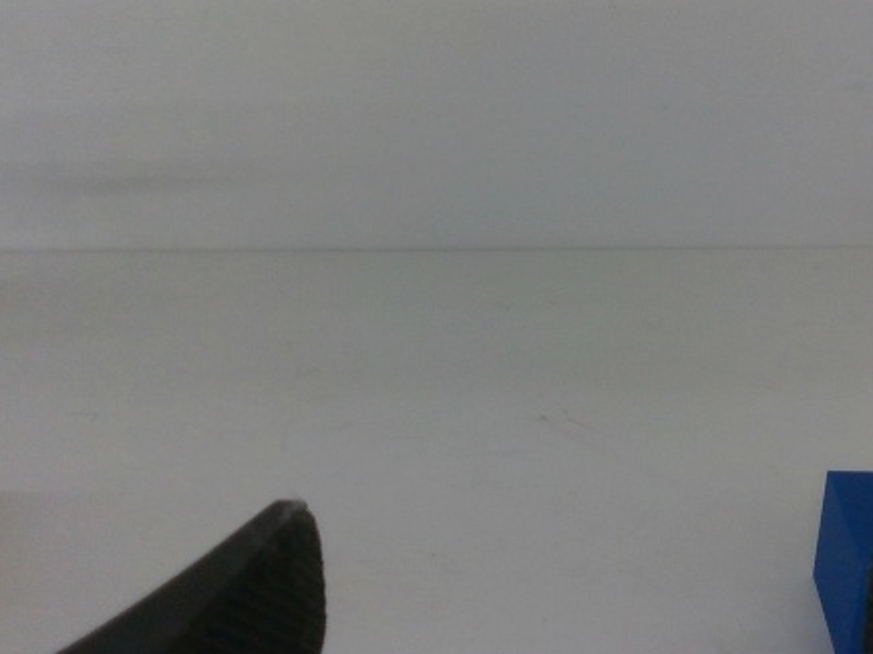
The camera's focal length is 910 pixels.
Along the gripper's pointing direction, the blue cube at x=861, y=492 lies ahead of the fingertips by 18 cm.
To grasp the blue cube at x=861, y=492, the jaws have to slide right.
